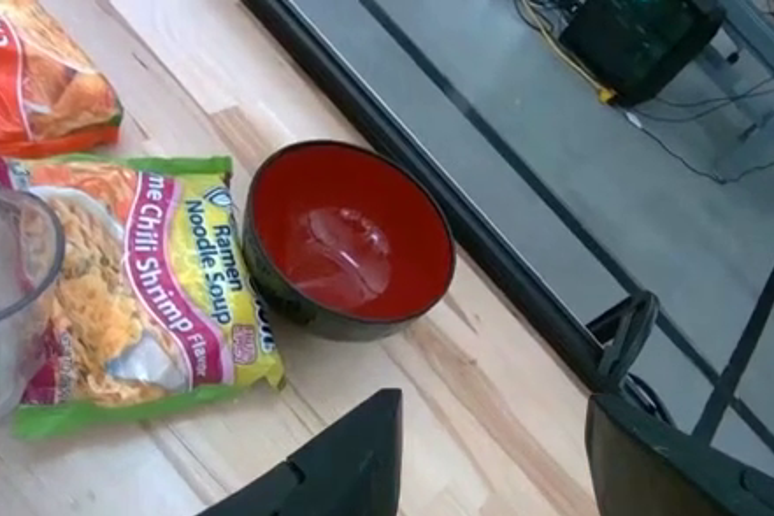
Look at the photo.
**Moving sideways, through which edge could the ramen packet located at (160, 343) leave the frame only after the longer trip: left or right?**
right

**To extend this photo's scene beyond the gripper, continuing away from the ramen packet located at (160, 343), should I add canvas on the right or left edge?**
right

